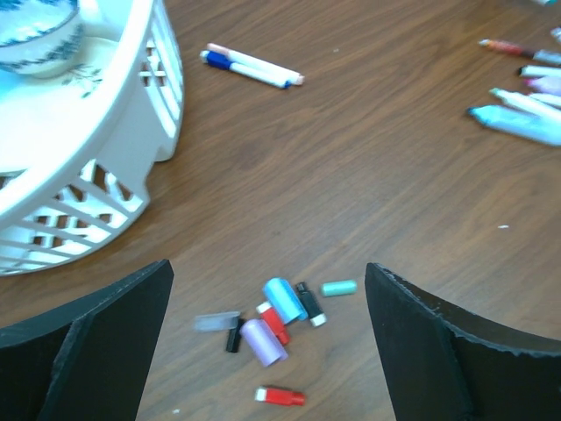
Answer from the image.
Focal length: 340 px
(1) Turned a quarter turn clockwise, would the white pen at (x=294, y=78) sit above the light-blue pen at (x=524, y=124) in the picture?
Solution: yes
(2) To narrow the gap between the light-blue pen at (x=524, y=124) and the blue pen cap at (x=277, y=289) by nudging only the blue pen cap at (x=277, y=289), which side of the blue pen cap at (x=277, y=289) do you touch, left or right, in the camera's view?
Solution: left
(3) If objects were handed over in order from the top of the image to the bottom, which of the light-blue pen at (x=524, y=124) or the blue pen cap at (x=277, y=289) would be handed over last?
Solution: the blue pen cap
